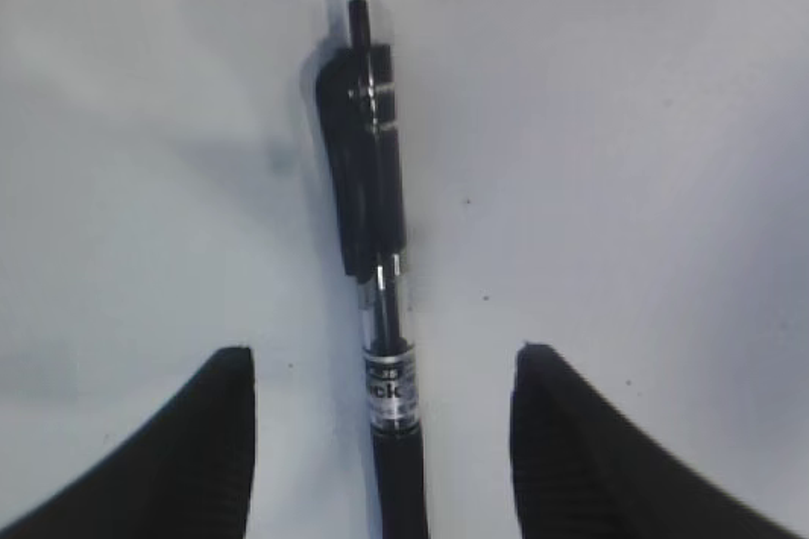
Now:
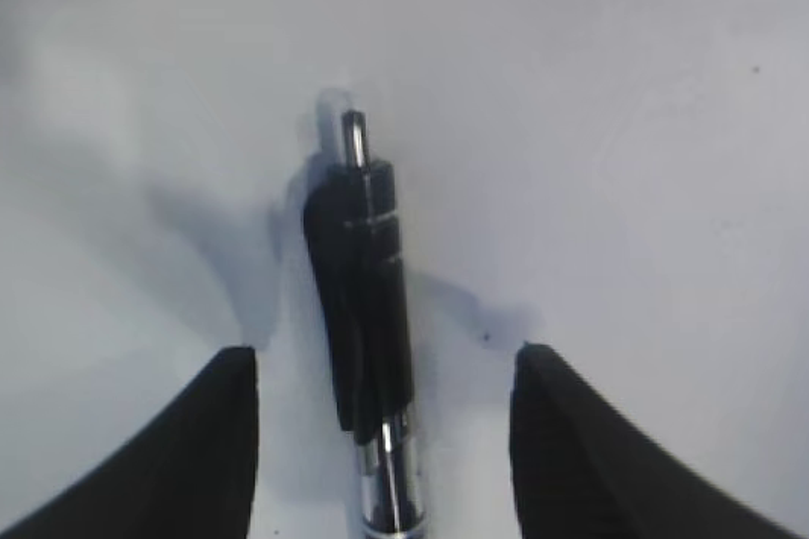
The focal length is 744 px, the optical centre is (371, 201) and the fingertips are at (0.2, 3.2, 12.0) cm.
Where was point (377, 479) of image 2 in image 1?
[373, 311]
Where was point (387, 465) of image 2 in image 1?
[382, 300]
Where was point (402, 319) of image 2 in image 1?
[396, 177]
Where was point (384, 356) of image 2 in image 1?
[382, 207]
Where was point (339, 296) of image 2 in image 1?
[344, 157]
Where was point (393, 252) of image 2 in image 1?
[390, 120]
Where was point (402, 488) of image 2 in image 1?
[395, 320]
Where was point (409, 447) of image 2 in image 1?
[400, 288]
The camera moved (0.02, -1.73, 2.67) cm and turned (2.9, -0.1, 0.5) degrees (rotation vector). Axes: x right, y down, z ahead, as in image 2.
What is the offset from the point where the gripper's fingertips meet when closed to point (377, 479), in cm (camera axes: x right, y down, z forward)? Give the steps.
Same point in image 1: (373, 311)
Lens distortion: small
Without the rotation = (373, 311) rotated by (-2.9, 0.1, -0.5) degrees = (375, 350)
Parallax in y = 350 − 479 = -129 px
Pixels from centre = 350 − 201 = 149 px
Depth = (focal length × move down − pixels from centre × move ahead) ÷ parallax = (744 × (-1.73) − 149 × 2.67) ÷ (-129) = (-1287.12 − 397.83) ÷ (-129) = -1684.95 ÷ (-129) = 13.1 cm
Right of the camera = (x − centre x) × depth ÷ focal length = (377 − 371) × 13.1 ÷ 744 = 0.1 cm
Down from the camera = (y − centre y) × depth ÷ focal length = (479 − 201) × 13.1 ÷ 744 = 4.9 cm
Offset = (right, down, depth) − fingertips = (0.1, 4.9, 13.1) − (0.2, 3.2, 12.0) = (-0.1, 1.7, 1.1) cm
If I closed now, would that point be between the fingertips? no
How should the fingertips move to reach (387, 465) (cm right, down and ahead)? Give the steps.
Same point in image 1: (382, 300)
Lens distortion: small
Without the rotation = (382, 300) rotated by (-2.9, 0.1, -0.5) degrees = (384, 339)
Parallax in y = 339 − 465 = -126 px
Pixels from centre = 339 − 201 = 138 px
Depth = (focal length × move down − pixels from centre × move ahead) ÷ parallax = (744 × (-1.73) − 138 × 2.67) ÷ (-126) = (-1287.12 − 368.46) ÷ (-126) = -1655.58 ÷ (-126) = 13.1 cm
Right of the camera = (x − centre x) × depth ÷ focal length = (387 − 371) × 13.1 ÷ 744 = 0.3 cm
Down from the camera = (y − centre y) × depth ÷ focal length = (465 − 201) × 13.1 ÷ 744 = 4.6 cm
Offset = (right, down, depth) − fingertips = (0.3, 4.6, 13.1) − (0.2, 3.2, 12.0) = (0.1, 1.4, 1.1) cm
If I closed now, would that point be between the fingertips? maybe
